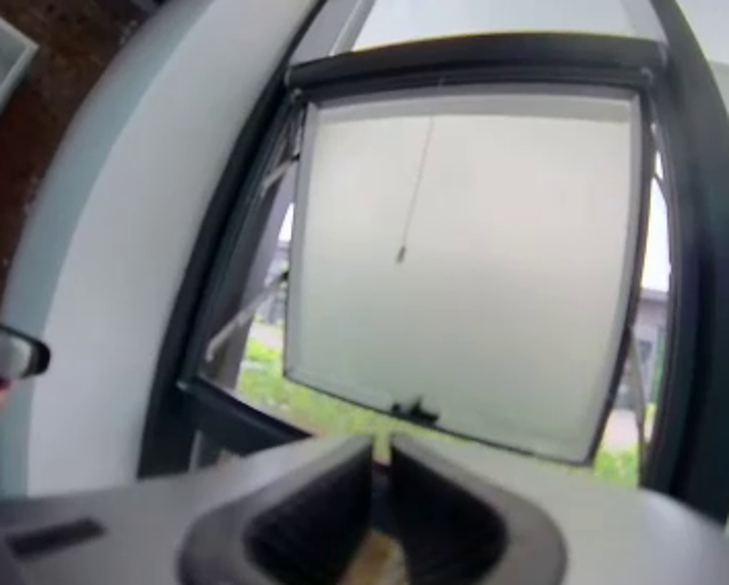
Query: In terms of depth, which comes first from the camera: the surface at <252, 447> or the surface at <383, 416>?
Result: the surface at <252, 447>
Query: Out of the surface at <360, 15> and the surface at <651, 304>, which is closer in?
Result: the surface at <651, 304>
Query: What's the depth to the surface at <281, 288>? Don't use digits.
Result: eighty-four centimetres
